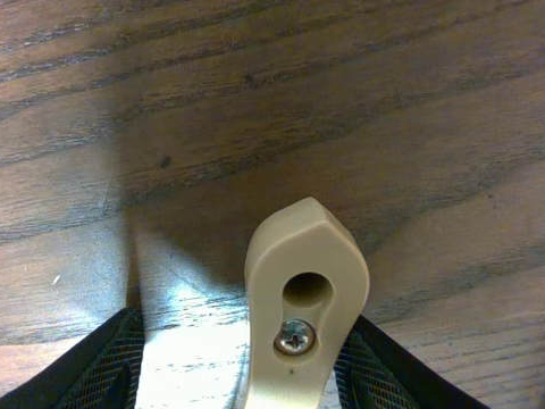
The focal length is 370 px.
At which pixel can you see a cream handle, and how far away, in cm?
[307,283], 8.5 cm

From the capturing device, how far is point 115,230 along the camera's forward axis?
0.085 meters

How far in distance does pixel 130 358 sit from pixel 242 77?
2.73 inches

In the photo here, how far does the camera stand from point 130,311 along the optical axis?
3.45 inches

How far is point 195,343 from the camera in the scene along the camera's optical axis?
0.315 feet

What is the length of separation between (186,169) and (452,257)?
0.219 ft

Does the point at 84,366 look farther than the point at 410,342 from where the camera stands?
No

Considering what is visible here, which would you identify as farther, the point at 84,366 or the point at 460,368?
the point at 460,368

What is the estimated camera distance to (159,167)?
0.081 m

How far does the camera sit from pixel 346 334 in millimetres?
85

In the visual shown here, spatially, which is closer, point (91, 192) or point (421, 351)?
point (91, 192)

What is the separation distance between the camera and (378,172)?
0.279 feet

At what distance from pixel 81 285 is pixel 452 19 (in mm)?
102

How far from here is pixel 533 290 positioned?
0.320 ft

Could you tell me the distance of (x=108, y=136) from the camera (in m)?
0.078

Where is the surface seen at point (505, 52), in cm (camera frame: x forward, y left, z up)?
(7.9, -4.7, 3.1)

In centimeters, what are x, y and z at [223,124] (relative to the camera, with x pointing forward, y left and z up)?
(7.9, 1.1, 1.7)
